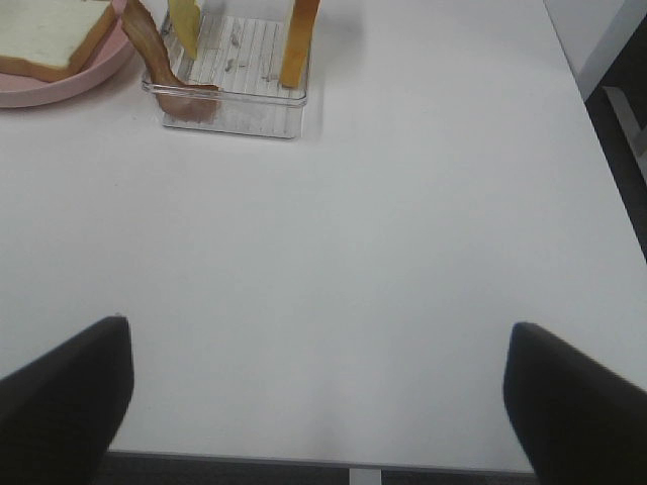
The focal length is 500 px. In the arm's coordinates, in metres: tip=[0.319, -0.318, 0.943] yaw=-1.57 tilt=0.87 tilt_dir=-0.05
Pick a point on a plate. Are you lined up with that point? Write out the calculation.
Plate: at (21, 91)
Spot straight below the gripper: (297, 446)
Gap right in the picture ≈ -0.226 m
Gap up in the picture ≈ 0.263 m
Picture right, in the arm's axes = (cos(yaw), sin(yaw)) = (cos(-1.57), sin(-1.57)) = (0.001, -1.000)
Picture up, in the arm's axes = (-sin(yaw), cos(yaw)) = (1.000, 0.001)
Move = gap right × picture right + gap up × picture up = -0.226 × (0.001, -1.000) + 0.263 × (1.000, 0.001) = (0.263, 0.226) m
New position = tip + move = (0.319, -0.318) + (0.263, 0.226) = (0.582, -0.092) m
Distance to move = √(0.263² + 0.226²) = 0.347 m
Lined up (within 0.02 m)? 0.347 ≥ 0.02, so no
